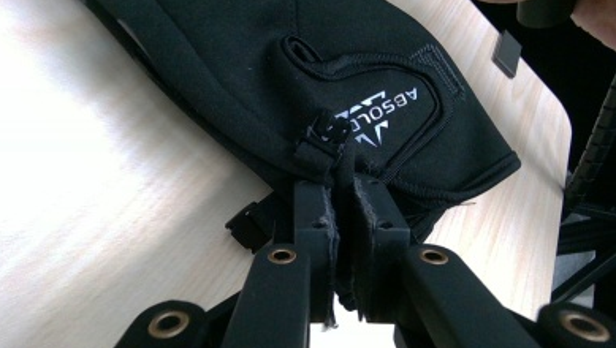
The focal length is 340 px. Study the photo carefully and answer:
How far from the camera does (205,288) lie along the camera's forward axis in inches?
4.24

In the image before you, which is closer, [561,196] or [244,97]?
[244,97]

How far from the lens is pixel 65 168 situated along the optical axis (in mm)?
101

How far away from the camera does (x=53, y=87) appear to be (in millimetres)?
107

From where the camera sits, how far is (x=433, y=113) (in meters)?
0.116

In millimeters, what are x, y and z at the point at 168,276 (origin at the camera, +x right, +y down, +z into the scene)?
(-43, 31, 104)

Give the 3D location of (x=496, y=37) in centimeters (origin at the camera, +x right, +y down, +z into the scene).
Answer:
(14.7, -10.7, 27.0)

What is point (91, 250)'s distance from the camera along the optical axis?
0.317ft

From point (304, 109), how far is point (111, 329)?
80 millimetres

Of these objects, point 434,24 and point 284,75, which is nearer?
point 284,75

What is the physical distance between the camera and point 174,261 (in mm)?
106

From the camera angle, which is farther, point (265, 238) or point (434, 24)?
point (434, 24)

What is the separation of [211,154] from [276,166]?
49 mm

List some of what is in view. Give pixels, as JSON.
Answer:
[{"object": "glove", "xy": [327, 62]}]

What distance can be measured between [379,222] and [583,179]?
236 mm

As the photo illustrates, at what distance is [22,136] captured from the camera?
9.8cm

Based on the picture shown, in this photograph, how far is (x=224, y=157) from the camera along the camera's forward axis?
126 millimetres

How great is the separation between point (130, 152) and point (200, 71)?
0.048 meters
